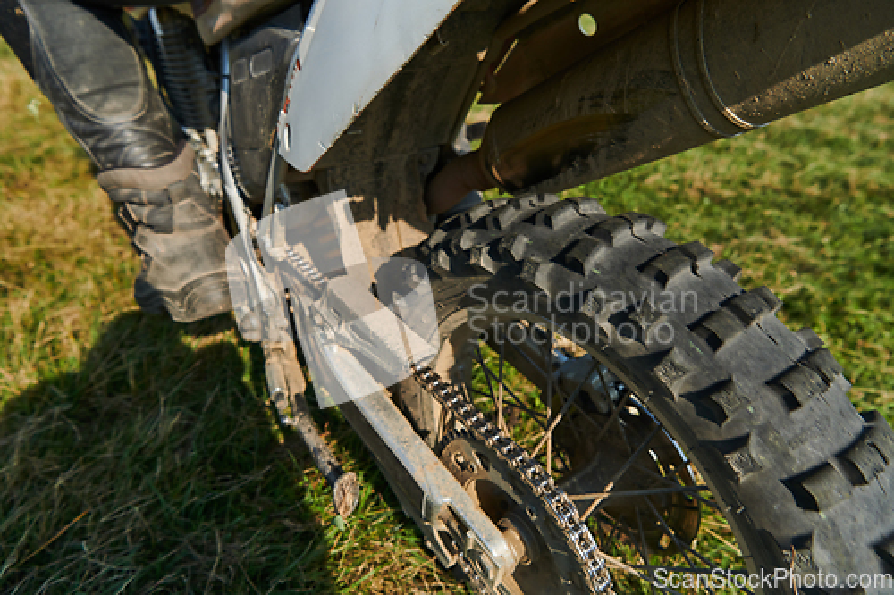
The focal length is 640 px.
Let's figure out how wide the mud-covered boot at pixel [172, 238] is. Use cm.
11.0 cm

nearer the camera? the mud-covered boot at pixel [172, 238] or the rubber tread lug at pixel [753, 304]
the rubber tread lug

